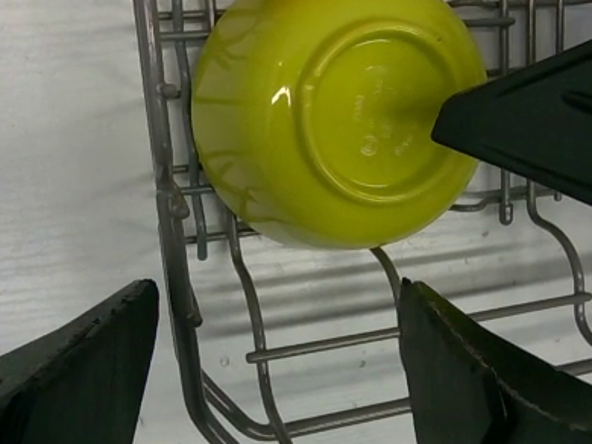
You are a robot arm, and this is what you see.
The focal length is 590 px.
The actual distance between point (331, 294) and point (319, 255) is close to 0.020 m.
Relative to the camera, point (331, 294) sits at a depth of 0.268 m.
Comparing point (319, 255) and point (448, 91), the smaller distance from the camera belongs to point (448, 91).
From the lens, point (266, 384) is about 0.250 m away.
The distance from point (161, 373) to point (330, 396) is 0.079 m.
